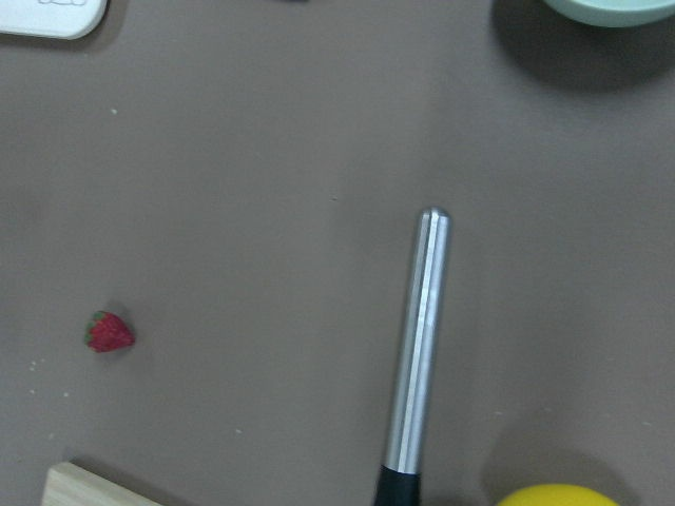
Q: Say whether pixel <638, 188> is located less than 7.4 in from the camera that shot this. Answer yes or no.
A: no
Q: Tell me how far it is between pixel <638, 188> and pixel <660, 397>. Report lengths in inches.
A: About 5.1 in apart.
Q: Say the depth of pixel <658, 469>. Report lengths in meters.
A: Around 0.288 m.
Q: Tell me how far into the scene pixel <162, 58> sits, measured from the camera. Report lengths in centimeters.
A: It's about 41.9 cm away.
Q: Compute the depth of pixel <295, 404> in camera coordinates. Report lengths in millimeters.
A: Roughly 356 mm from the viewpoint.
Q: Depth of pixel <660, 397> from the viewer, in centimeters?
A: The camera is 29.1 cm from pixel <660, 397>.
